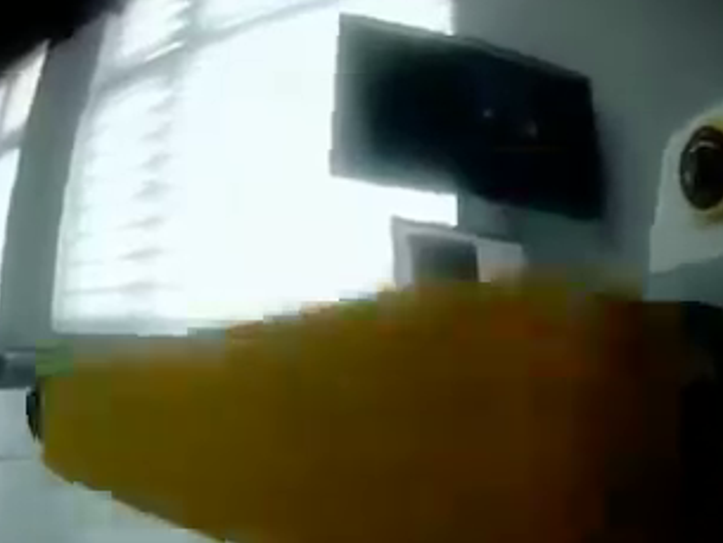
The z-distance from the camera to the surface at [247, 136] is 1.57 m.
The distance between the lens and the surface at [631, 58] is 1.10 m.
The estimated depth of the dark wall-mounted screen located at [465, 110] from the camera is 1.01 m.
